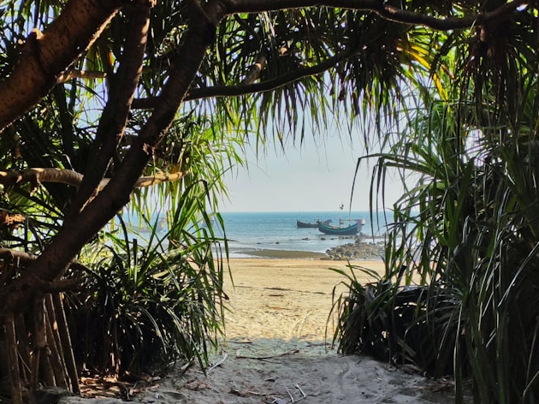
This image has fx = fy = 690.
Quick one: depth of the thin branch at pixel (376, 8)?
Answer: 3.14 m
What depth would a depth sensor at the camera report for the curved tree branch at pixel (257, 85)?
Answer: 3.62 m
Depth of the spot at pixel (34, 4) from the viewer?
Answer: 4.36 m
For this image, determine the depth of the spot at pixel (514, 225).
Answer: 3.11 m
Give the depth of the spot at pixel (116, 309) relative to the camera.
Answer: 4.85 m
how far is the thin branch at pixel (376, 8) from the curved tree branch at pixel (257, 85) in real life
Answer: 0.75 m
